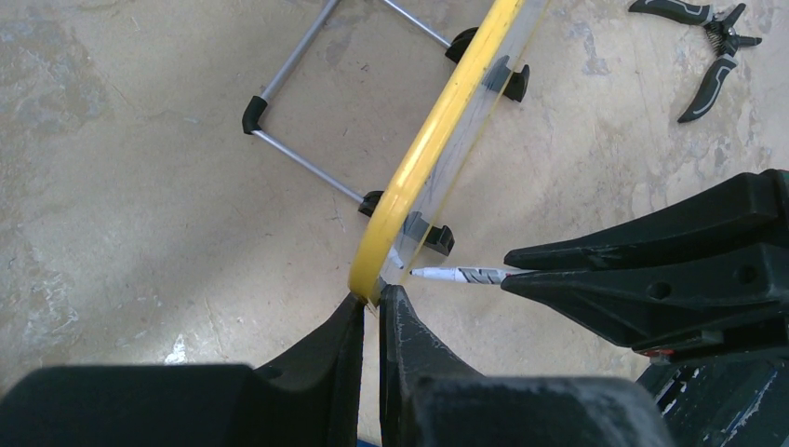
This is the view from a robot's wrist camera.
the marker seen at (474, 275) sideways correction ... Right: 5.3 cm
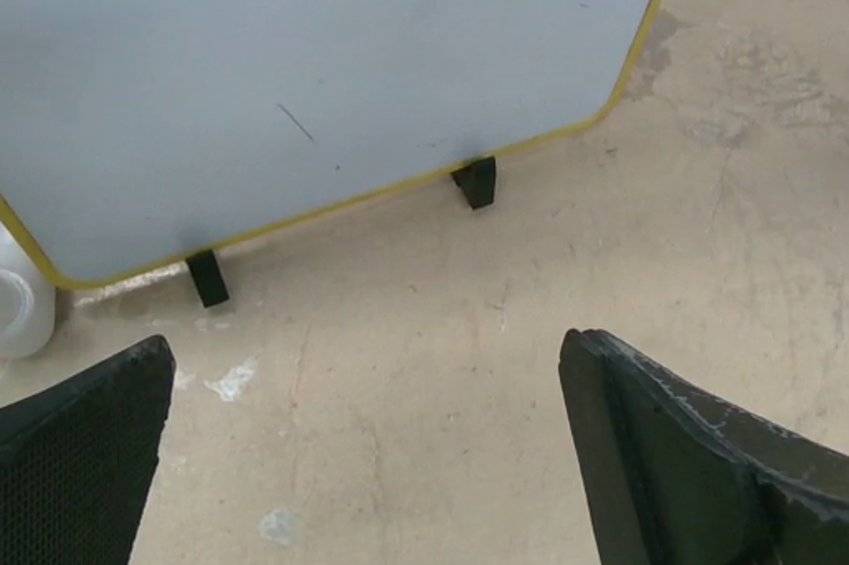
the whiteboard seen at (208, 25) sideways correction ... Left: 6.1 cm
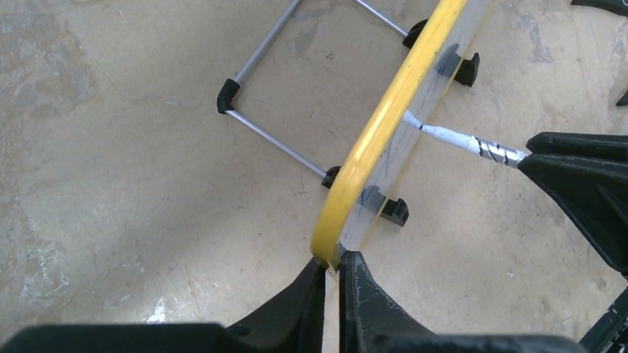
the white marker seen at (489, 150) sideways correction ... Right: 8.1 cm
